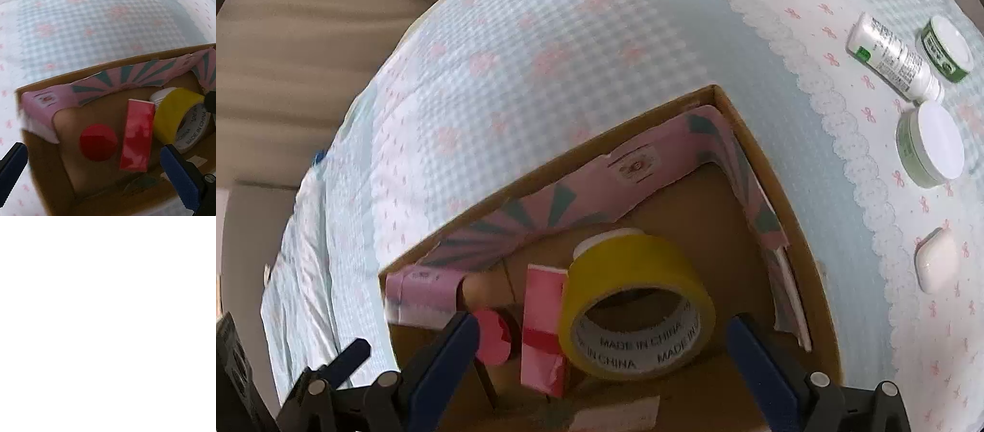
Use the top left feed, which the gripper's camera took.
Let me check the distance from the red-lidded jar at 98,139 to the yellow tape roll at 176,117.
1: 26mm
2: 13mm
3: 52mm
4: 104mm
4: 104mm

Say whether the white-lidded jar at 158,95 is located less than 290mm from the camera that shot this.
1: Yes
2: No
1: Yes

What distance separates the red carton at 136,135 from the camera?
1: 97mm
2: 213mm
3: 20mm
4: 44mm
2: 213mm

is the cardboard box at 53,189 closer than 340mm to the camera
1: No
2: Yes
2: Yes

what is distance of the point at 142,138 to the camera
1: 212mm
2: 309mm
1: 212mm

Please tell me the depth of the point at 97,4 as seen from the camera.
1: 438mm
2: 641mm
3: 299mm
3: 299mm

